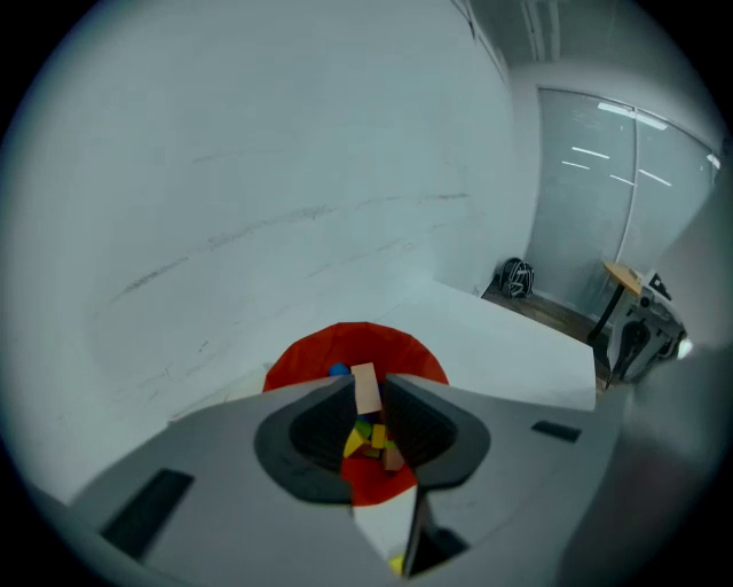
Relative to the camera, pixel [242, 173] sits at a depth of 17 centimeters.
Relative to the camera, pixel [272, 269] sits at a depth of 25 centimeters.
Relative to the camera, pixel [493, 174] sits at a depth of 77 centimeters.
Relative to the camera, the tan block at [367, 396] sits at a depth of 19 centimeters.
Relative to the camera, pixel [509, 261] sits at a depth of 166 centimeters.
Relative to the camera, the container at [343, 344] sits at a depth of 21 centimeters.
